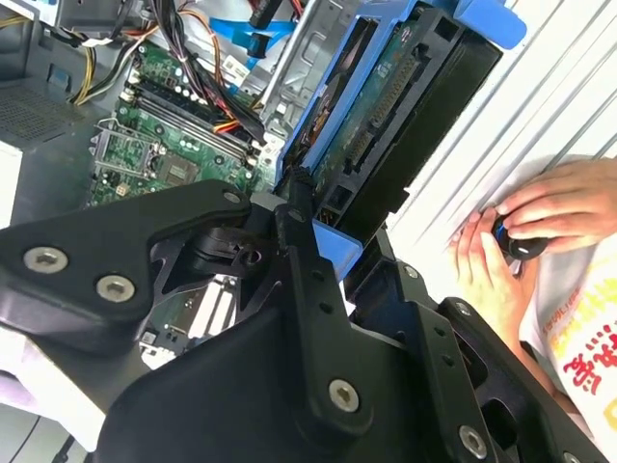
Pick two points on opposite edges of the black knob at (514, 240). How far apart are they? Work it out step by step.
True span ≈ 6.0 cm
Endpoints: (492, 229), (539, 254)
Span in pixels = √((539 - 492)² + (254 - 229)²) = 53 px
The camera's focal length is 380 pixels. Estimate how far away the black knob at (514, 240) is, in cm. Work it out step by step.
Distance = focal length · true span / span in pixels = 380 · 6.0 / 53 = 43.0 cm
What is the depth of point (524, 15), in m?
0.39
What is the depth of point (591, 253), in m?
0.56
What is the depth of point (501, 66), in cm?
41.1
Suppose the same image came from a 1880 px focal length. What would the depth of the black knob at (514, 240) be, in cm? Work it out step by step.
Distance = focal length · true span / span in pixels = 1880 · 6.0 / 53 = 212.8 cm
